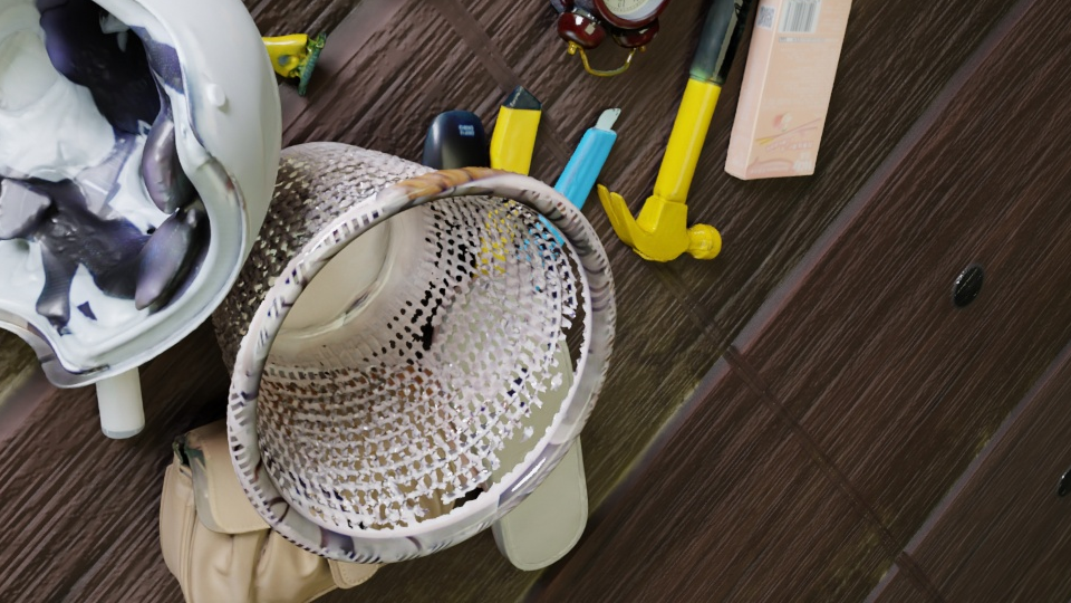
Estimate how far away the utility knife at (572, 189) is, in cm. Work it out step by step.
Edges: (613, 108), (545, 250)
Physical size across the line of sight: about 11.9 cm
Size in pixels = sqrt((613 - 545)^2 + (250 - 108)^2) = 157 px
Focal length: about 1020 px
Depth = focal length * physical size / size in pixels = 1020 * 11.9 / 157 = 77.3 cm
